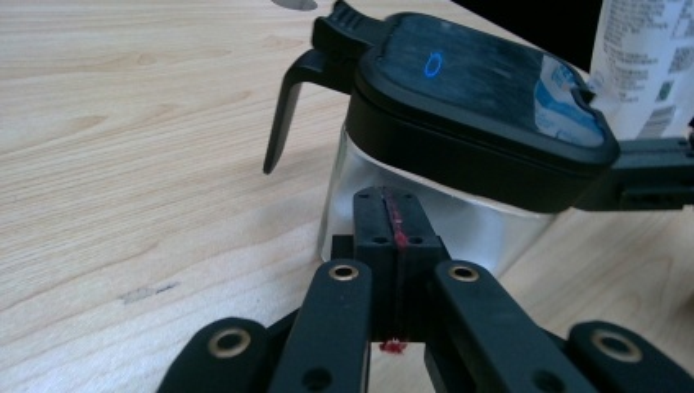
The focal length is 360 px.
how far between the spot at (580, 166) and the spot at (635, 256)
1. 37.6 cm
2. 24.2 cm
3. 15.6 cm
3.
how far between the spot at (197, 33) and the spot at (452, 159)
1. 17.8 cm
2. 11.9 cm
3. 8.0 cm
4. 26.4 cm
4.
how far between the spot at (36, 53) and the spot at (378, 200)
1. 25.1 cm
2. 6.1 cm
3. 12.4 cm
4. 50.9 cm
1.
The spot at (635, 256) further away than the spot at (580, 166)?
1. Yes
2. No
1.
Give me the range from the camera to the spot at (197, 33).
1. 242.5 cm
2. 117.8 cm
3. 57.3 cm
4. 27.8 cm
4.
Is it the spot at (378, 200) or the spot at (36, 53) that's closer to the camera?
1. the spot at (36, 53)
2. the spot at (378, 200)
2.
